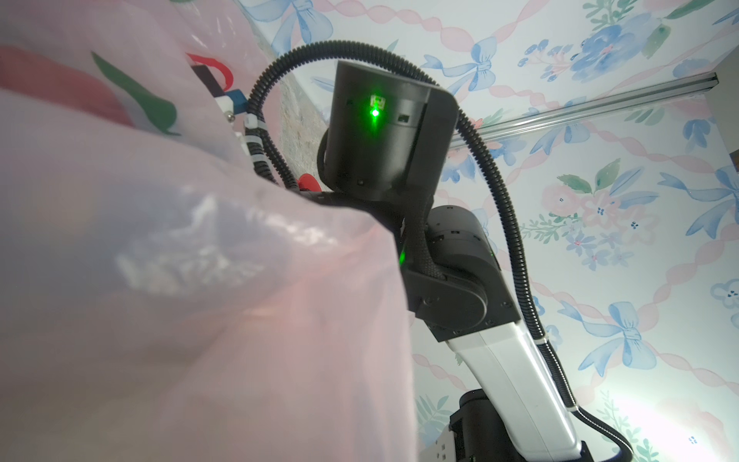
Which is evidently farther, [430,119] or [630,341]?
[630,341]

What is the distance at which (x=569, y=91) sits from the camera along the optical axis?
0.68 meters

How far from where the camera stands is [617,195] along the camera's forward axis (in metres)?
0.69

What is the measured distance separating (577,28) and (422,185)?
26.37 inches

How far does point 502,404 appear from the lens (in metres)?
0.21

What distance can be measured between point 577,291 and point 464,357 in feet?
2.27

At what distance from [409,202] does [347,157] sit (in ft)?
0.13

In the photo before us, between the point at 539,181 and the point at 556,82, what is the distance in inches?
9.46

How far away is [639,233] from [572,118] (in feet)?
1.11

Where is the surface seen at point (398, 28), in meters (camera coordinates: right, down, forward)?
(0.067, -0.372, 0.490)

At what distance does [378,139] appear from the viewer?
122 millimetres

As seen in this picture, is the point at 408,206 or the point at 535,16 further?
the point at 535,16

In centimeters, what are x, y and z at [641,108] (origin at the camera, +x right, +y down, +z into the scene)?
(76.3, -33.1, 70.6)

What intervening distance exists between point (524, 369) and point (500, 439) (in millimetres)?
158

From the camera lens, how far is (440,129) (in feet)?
0.40

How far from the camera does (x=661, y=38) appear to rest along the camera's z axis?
55.6cm

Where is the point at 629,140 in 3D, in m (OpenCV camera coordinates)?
(0.725, -0.249, 0.703)

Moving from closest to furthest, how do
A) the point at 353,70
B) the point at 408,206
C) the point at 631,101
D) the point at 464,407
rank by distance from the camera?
the point at 353,70 < the point at 408,206 < the point at 464,407 < the point at 631,101

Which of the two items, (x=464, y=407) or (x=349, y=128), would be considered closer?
(x=349, y=128)

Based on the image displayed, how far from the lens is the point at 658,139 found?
68.3 cm

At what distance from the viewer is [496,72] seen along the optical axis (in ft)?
2.00

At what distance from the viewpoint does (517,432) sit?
0.23m

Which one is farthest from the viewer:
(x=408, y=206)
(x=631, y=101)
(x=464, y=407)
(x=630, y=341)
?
(x=631, y=101)
